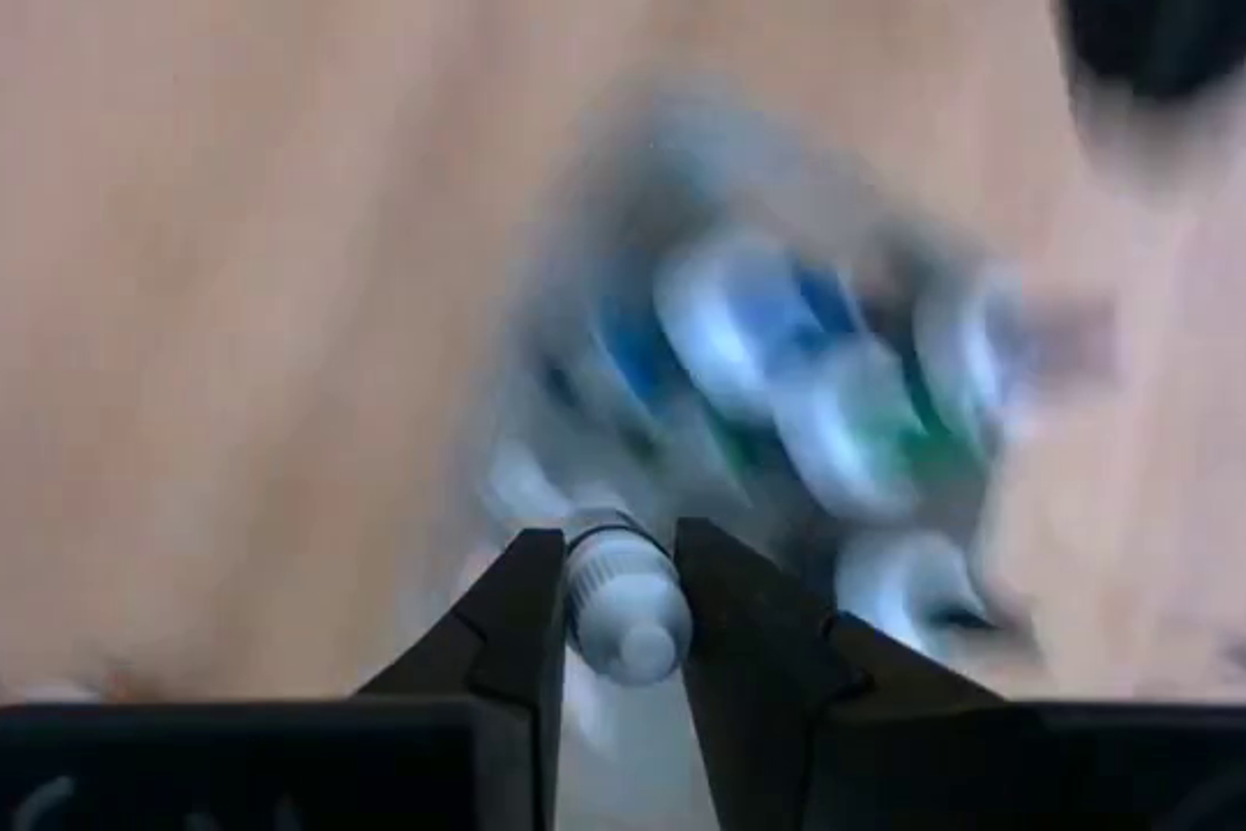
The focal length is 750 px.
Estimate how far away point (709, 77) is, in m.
0.266
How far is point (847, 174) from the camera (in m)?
0.285
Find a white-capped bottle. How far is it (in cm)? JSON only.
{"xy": [628, 622], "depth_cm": 8.7}
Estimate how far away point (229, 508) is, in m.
0.209
